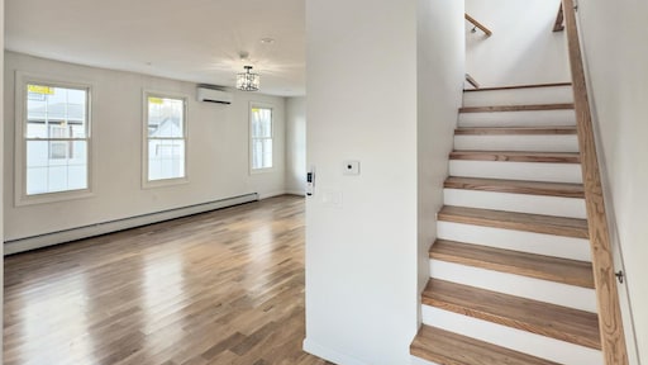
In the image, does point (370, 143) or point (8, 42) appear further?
point (8, 42)

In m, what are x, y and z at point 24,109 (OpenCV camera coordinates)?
(-3.60, -0.88, 4.38)

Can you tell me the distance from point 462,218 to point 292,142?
7.07 metres

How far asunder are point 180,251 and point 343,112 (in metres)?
3.26

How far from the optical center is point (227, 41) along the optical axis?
12.0ft

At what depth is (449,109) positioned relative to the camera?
9.67ft

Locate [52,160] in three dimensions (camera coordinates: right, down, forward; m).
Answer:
(-3.51, -0.29, 4.73)

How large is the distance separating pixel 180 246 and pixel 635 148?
4614 mm

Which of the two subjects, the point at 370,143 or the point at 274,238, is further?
the point at 274,238

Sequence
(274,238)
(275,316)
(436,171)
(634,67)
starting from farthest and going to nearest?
(274,238) > (275,316) > (436,171) > (634,67)

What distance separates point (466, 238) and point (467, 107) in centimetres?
160

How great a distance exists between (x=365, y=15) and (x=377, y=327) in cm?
181

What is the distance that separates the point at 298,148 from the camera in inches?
361

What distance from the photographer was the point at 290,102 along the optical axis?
29.9 feet

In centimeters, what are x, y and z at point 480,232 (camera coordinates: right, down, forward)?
(98, 31, 239)

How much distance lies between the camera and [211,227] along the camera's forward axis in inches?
230

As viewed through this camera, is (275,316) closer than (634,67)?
No

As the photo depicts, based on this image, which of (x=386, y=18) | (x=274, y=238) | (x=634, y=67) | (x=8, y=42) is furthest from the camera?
(x=274, y=238)

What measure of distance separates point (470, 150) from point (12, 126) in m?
4.99

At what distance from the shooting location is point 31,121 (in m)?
4.48

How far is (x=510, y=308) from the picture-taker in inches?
78.2

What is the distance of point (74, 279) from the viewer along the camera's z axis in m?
3.63

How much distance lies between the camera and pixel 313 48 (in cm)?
233
